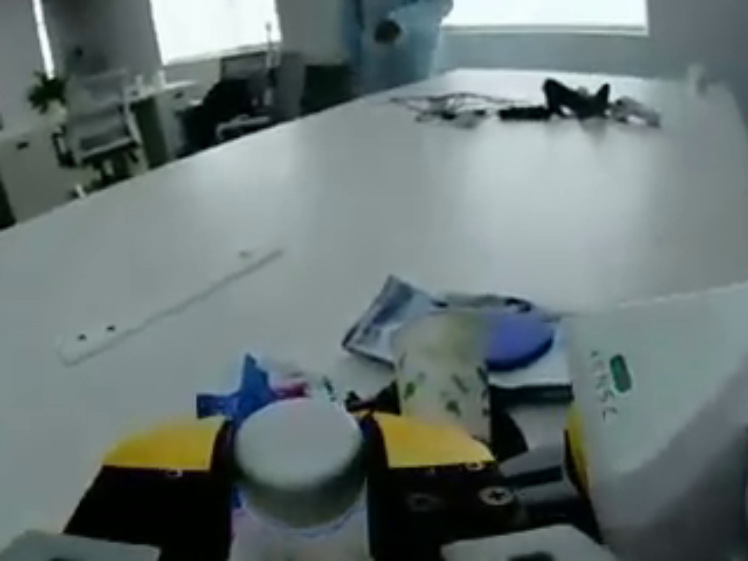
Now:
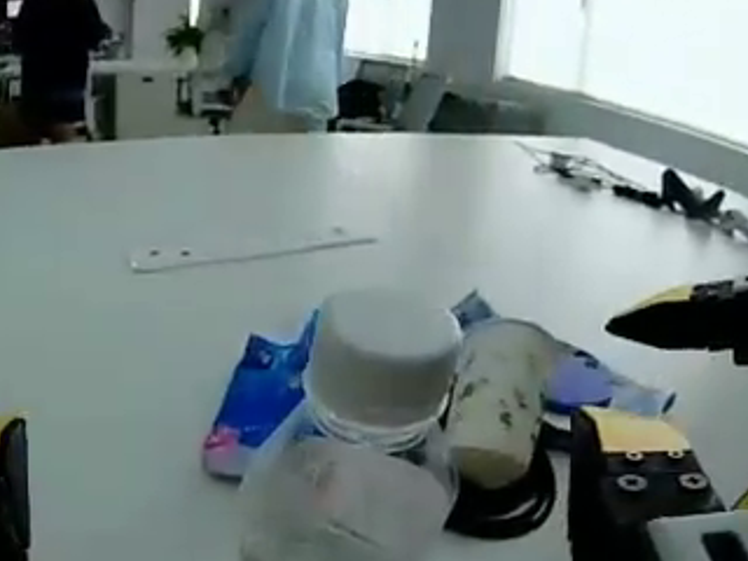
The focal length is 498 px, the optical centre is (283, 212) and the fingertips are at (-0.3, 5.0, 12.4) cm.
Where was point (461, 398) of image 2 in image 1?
[406, 397]
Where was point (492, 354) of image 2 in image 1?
[421, 350]
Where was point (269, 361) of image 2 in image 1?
[223, 413]
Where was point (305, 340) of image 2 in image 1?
[245, 387]
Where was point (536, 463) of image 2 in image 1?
[498, 430]
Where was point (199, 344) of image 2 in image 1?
[155, 417]
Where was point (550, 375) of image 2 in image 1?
[486, 342]
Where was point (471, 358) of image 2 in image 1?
[403, 357]
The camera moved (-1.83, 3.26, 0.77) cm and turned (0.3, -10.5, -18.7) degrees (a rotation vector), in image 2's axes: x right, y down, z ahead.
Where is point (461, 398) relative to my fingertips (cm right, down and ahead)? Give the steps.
In image 1: (406, 397)
Lens distortion: large, but it mostly cancels out here
Corrected for the turn = (406, 397) rotated by (-0.3, 10.5, 18.7) degrees = (435, 456)
Disparity in y = 456 - 398 = 58 px
Pixels from centre = 456 - 212 = 244 px
Depth = (focal length × move down - pixels from centre × move ahead) / disparity = (498 × 3.26 - 244 × 0.77) / 58 = (1623.48 - 187.88) / 58 = 1435.6 / 58 = 24.8 cm
Right of the camera ≈ 9.8 cm
Down from the camera ≈ 10.2 cm
From the fingertips = (right, down, depth) - fingertips = (9.8, 10.2, 24.8) - (-0.3, 5.0, 12.4) = (10.1, 5.2, 12.4) cm
Is that point where the fingertips would close? no
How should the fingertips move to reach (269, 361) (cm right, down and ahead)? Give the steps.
In image 1: (223, 413)
Lens distortion: too large to triangulate
Estimated depth ≈ 34.0 cm
Right of the camera ≈ -1.0 cm
Down from the camera ≈ 10.5 cm
From the fingertips = (right, down, depth) - fingertips = (-1.0, 10.5, 34.0) - (-0.3, 5.0, 12.4) = (-0.7, 5.5, 21.6) cm
Is that point where the fingertips would close? no
